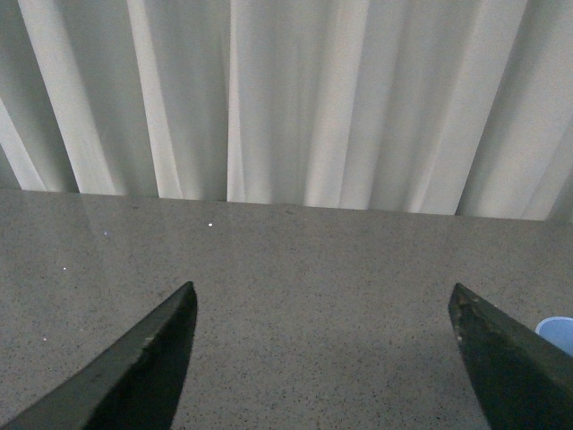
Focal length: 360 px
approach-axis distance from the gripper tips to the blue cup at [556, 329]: 153 millimeters
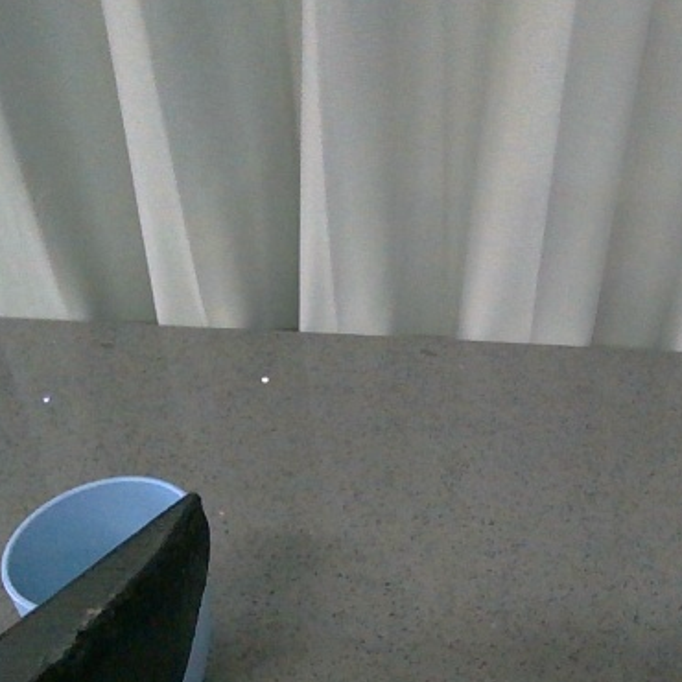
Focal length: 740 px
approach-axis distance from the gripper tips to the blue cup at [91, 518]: 183 millimeters
